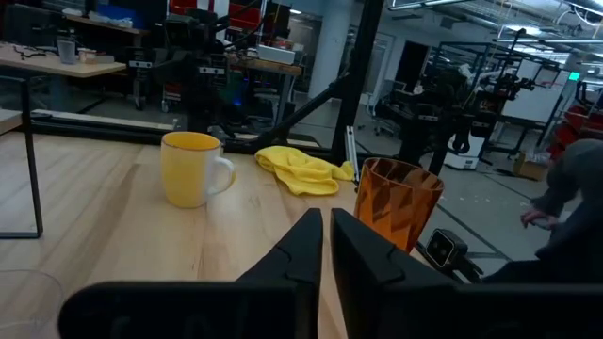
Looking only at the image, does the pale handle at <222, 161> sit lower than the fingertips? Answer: No.
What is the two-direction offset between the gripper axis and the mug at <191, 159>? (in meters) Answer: 0.171 left / 0.076 down
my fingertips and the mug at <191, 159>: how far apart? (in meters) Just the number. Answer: 0.370
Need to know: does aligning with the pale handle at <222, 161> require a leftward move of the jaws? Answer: Yes.
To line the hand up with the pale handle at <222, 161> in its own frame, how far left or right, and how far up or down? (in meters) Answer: 0.135 left / 0.088 down
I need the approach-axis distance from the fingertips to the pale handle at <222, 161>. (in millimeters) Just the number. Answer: 348
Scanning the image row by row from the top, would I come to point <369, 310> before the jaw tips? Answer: No.
